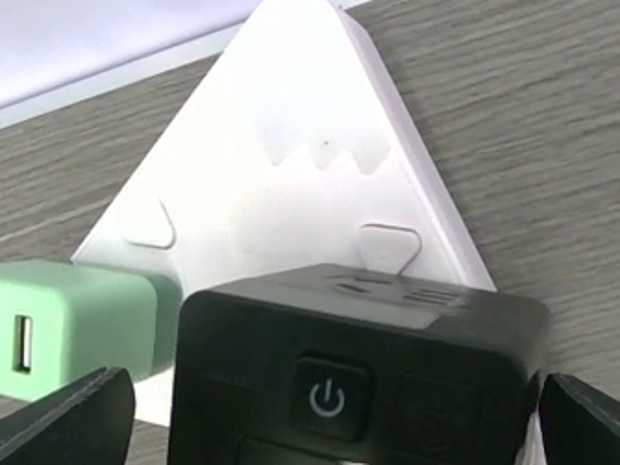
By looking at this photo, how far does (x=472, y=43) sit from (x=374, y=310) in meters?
0.125

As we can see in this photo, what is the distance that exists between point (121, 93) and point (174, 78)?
0.021 m

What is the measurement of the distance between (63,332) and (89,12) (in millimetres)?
127

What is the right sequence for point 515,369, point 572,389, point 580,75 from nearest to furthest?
1. point 515,369
2. point 572,389
3. point 580,75

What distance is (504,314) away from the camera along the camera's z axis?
0.135 meters

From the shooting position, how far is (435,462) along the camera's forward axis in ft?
0.348

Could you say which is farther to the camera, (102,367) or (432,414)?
(102,367)

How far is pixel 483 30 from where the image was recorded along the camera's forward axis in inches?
8.56

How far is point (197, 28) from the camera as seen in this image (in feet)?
0.816

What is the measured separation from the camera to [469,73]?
21.6cm

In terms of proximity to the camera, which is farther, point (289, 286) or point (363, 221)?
point (363, 221)

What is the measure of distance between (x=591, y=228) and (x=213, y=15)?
137mm

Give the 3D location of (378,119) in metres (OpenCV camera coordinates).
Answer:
(0.016, -0.026, 0.173)

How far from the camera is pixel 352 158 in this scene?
17.4 cm

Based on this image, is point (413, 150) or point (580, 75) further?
point (580, 75)

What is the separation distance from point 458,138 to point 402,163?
49mm

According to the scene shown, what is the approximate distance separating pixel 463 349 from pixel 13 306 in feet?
0.317

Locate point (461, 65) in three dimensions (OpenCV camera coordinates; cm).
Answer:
(4.5, -4.9, 21.7)

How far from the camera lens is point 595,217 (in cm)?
19.4

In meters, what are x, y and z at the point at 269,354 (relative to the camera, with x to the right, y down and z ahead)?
(-0.006, 0.020, 0.115)

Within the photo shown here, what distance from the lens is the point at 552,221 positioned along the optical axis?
0.650 ft

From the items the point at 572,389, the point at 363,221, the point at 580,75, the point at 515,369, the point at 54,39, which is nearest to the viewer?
the point at 515,369

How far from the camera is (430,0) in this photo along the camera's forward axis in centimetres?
22.5
